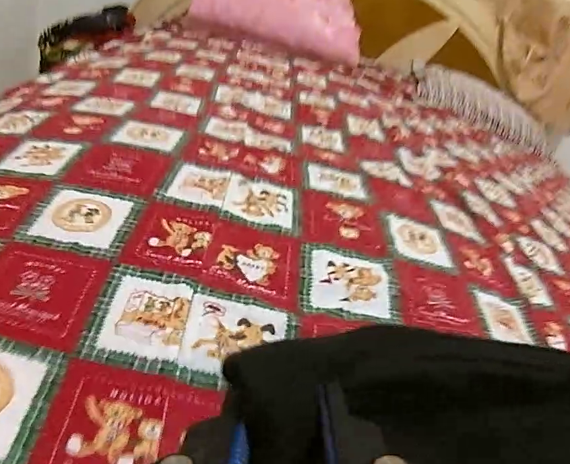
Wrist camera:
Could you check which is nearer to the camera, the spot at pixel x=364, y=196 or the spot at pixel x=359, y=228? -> The spot at pixel x=359, y=228.
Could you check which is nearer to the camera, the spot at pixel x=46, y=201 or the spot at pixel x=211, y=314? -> The spot at pixel x=211, y=314.
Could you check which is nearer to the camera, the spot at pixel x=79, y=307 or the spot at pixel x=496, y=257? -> The spot at pixel x=79, y=307.
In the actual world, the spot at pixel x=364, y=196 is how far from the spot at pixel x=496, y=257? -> 19.6 centimetres.
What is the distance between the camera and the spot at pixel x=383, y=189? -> 54.3 centimetres.
